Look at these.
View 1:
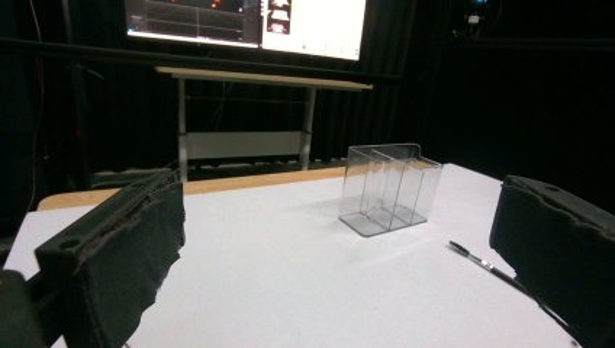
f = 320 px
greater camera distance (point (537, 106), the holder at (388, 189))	Point (537, 106)
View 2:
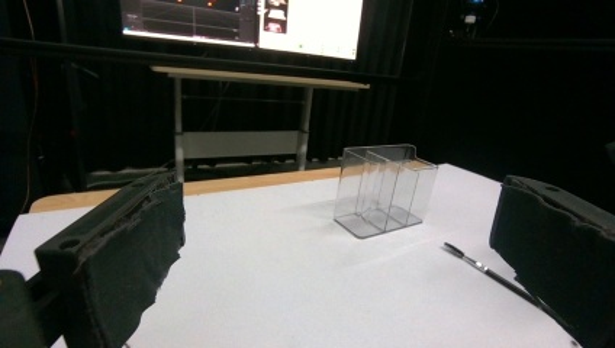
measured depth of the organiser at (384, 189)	15.1 inches
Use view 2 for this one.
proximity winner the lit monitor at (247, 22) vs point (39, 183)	Point (39, 183)
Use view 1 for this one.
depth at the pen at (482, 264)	14.4 inches
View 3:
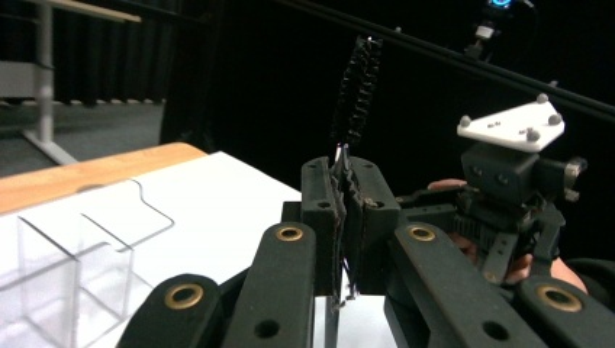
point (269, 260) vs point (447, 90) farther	Point (447, 90)
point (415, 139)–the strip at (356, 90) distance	43.8 inches
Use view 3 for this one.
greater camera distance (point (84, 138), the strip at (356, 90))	Point (84, 138)
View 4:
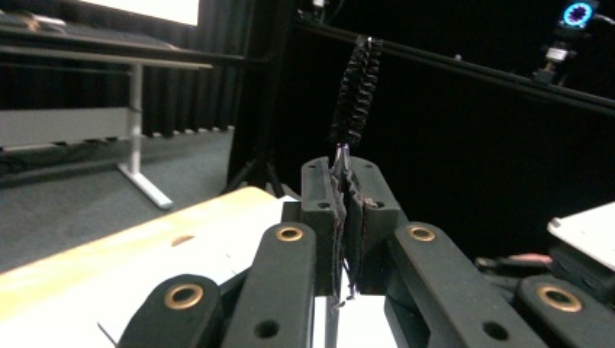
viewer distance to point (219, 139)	102.2 inches
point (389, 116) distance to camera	48.8 inches
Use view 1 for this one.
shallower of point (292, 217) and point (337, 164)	Point (292, 217)
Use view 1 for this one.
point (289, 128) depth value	92.9 inches
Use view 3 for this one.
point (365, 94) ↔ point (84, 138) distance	80.7 inches
